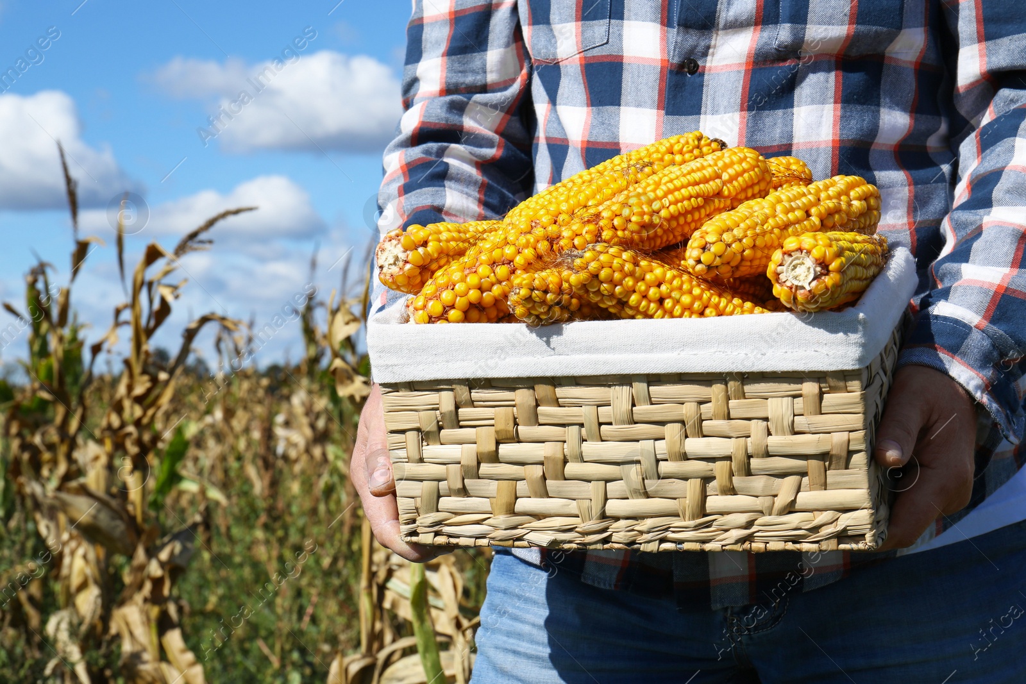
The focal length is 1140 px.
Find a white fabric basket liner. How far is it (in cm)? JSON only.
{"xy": [646, 343], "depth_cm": 65.7}
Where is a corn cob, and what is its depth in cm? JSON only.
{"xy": [610, 222], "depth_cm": 68.9}
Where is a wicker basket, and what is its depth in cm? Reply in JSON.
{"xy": [644, 461], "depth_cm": 68.2}
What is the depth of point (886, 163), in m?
0.820
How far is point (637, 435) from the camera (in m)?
0.679
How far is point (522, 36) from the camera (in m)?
0.948
